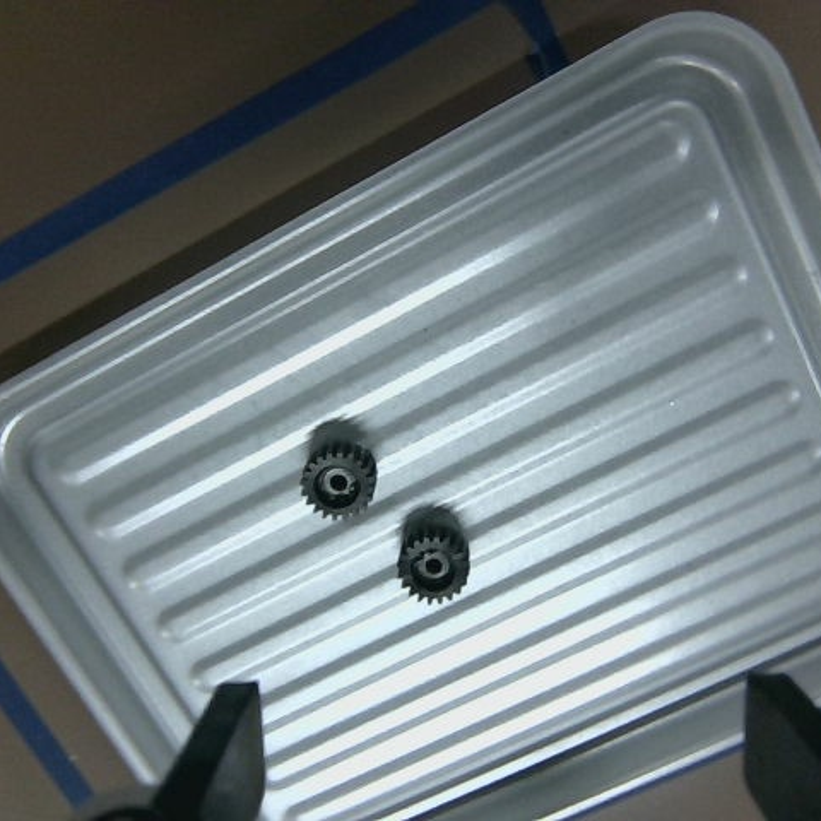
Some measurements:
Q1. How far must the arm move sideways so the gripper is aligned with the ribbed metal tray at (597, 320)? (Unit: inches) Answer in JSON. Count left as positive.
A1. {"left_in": -1.3}

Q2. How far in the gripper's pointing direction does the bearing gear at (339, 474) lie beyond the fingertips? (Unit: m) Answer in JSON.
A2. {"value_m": 0.075}

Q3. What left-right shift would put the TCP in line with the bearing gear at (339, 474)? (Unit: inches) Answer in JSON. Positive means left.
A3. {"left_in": 1.6}

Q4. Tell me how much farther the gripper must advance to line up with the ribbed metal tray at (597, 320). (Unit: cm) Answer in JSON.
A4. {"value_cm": 7.6}

